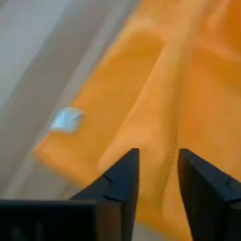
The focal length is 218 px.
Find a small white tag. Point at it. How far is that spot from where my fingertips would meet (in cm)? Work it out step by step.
Where the fingertips would meet: at (160, 160), depth ≈ 11.0 cm
Small white tag: at (67, 120), depth ≈ 18.9 cm
Forward = object depth − fingertip depth = 18.9 − 11.0 = 7.9 cm
Right of the fingertips ≈ -7.4 cm
Down from the fingertips ≈ -2.1 cm
Straight-line distance = √(forward² + right² + down²) = √(7.9² + (-7.4)² + (-2.1)²) = 11.0 cm
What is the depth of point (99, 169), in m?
0.171
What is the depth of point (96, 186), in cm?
6.7
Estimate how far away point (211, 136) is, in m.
0.178
